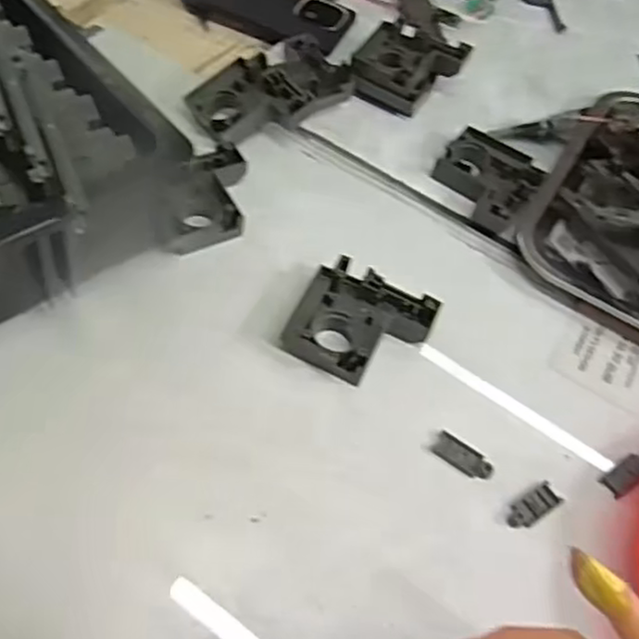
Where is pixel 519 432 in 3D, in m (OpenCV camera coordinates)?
(0.120, 0.068, 0.434)

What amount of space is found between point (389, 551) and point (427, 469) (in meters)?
0.053

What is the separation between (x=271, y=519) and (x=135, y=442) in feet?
0.285

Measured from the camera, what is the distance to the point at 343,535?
389mm

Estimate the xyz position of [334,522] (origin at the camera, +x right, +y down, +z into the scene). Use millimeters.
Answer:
(8, 110, 391)

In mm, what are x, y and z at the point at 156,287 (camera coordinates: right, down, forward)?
(-106, -21, 442)

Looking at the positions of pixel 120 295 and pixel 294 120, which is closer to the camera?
pixel 120 295

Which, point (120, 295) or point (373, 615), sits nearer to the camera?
point (373, 615)

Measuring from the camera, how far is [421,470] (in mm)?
415

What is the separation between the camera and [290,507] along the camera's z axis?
39.3 centimetres

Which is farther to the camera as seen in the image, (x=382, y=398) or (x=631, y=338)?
(x=631, y=338)

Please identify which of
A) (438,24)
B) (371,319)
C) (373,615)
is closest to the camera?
(373,615)

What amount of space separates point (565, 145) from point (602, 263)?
0.116 m

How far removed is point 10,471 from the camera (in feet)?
1.236

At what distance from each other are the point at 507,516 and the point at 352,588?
3.86 inches

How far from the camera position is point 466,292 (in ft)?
1.573

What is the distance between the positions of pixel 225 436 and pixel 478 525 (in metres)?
0.149

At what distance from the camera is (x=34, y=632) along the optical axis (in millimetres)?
344

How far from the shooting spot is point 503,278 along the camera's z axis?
49.7 centimetres

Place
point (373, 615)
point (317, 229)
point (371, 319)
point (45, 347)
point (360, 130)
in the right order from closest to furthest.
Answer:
point (373, 615) → point (45, 347) → point (371, 319) → point (317, 229) → point (360, 130)

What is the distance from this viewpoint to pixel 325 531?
389 mm

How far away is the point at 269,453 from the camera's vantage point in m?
0.405

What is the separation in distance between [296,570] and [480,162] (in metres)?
0.344
